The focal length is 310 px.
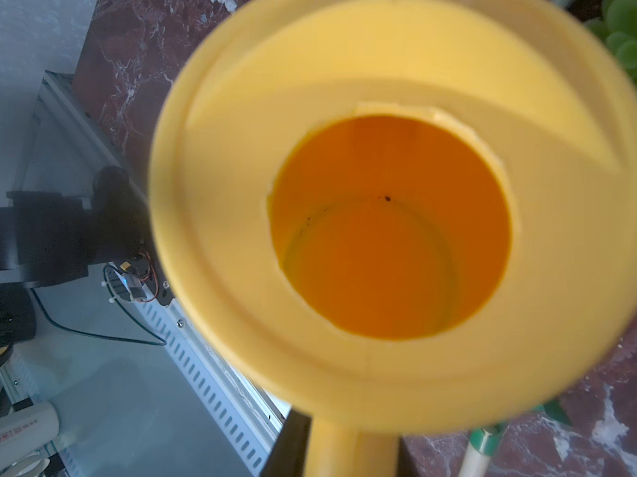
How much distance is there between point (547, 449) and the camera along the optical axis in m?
0.23

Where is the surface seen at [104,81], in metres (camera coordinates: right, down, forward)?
(-0.300, -0.208, 0.453)

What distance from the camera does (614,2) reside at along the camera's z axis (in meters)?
0.13

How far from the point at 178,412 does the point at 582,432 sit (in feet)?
1.45

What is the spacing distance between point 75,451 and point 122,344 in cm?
25.1

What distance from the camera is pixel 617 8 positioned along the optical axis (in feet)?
0.42

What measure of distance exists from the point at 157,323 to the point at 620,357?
0.49 meters

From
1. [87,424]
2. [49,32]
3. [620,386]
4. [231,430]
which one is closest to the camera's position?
[620,386]

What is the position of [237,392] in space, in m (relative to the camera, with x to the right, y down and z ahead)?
(-0.094, 0.169, 0.378)

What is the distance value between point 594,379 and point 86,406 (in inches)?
27.03

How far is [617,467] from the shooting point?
213mm

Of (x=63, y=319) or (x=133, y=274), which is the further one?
(x=63, y=319)

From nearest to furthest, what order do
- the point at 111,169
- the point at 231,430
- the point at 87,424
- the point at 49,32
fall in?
1. the point at 231,430
2. the point at 111,169
3. the point at 49,32
4. the point at 87,424

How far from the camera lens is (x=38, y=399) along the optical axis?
24.45 inches

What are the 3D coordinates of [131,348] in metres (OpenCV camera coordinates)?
(-0.267, 0.148, 0.470)

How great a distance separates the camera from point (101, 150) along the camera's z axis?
1.529 ft

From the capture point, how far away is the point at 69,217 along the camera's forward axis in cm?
34.4

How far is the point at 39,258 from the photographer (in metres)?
0.32

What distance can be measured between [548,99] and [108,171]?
510mm

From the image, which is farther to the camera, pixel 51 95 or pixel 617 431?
pixel 51 95

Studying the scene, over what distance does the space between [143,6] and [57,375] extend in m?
0.58

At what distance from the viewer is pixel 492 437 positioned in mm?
236

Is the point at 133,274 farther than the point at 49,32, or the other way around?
the point at 49,32
